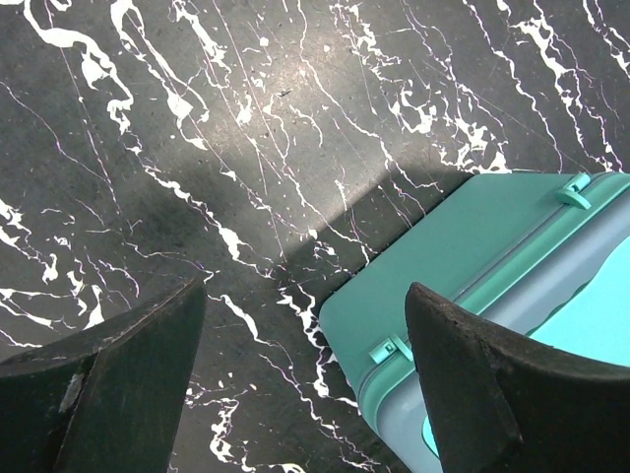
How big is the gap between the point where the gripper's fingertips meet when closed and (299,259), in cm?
18.1

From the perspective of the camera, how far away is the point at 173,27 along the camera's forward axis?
0.275m

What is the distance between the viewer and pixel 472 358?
8.8 cm

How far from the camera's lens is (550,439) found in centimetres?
6.1

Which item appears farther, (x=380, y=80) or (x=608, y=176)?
(x=380, y=80)

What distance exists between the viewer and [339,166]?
32.1 centimetres

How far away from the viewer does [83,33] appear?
0.867 feet

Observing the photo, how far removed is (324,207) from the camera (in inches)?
12.81

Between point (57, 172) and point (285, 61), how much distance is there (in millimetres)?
188

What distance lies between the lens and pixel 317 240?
1.082 ft

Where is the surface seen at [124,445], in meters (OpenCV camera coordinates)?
(-0.041, 0.047, 0.086)

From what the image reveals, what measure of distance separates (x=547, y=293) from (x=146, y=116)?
284 mm

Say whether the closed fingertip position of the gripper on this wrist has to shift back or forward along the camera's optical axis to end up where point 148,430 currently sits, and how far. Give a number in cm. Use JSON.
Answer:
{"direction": "back", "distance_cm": 5.1}

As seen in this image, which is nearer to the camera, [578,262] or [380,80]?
[578,262]

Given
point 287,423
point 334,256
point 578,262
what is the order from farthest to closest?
point 287,423 > point 334,256 > point 578,262

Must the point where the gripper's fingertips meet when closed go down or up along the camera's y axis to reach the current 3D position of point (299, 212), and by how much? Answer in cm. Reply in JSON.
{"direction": "up", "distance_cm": 4.1}

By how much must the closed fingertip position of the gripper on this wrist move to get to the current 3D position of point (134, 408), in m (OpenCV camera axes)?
(-0.039, 0.021, -0.058)

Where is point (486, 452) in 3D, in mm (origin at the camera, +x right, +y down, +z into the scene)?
(38, 45, 80)

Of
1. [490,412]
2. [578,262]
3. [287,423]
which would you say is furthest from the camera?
[287,423]

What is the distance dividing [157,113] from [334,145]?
0.453 ft

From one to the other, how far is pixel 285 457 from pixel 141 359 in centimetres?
32.7

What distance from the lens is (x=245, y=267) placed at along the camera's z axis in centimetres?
32.1

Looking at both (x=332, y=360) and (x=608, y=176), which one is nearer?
(x=608, y=176)

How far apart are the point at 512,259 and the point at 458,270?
0.034 m

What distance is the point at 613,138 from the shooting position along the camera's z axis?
37.2 cm

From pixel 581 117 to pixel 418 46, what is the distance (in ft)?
0.585

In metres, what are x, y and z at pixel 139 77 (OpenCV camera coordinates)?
(-0.122, -0.117, 0.277)
